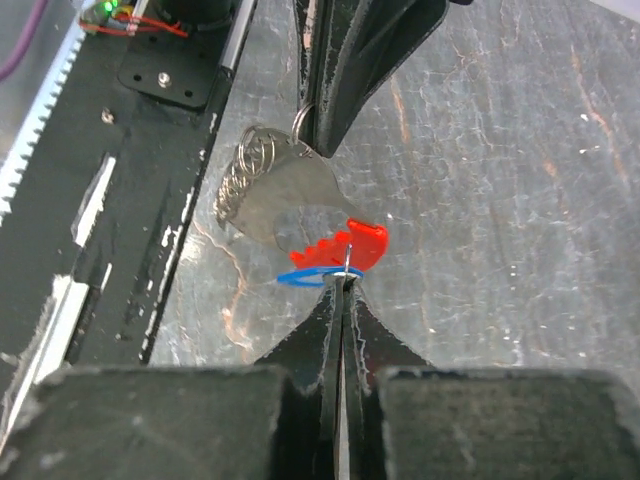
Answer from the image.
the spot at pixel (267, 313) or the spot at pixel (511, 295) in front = The spot at pixel (267, 313)
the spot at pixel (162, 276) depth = 32 centimeters
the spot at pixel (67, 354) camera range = 30 centimeters
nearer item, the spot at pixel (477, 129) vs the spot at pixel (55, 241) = The spot at pixel (55, 241)
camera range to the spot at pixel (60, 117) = 34 centimeters
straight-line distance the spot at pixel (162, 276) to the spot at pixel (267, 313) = 8 centimeters
